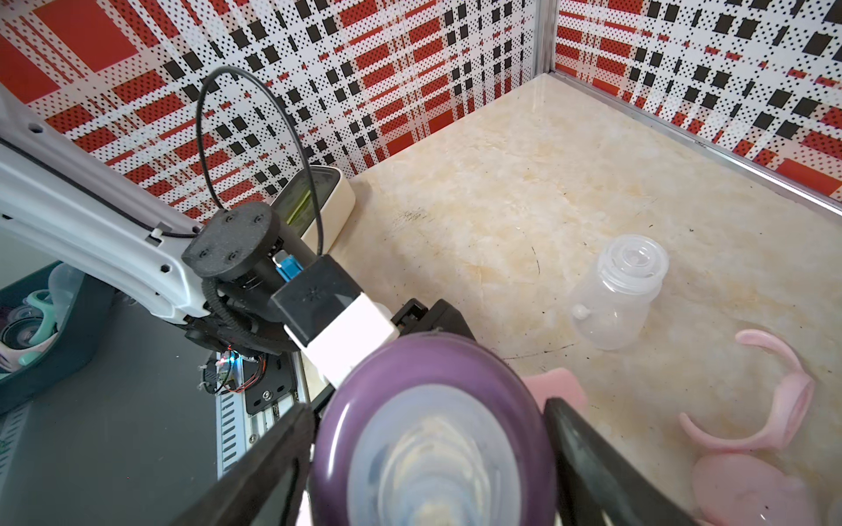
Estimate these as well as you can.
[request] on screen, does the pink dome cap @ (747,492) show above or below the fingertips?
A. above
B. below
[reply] B
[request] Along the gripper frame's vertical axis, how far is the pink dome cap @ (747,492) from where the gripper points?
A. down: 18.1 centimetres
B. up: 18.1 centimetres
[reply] A
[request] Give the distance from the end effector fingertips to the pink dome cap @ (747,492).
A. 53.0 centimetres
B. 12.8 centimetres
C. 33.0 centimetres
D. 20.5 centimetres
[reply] C
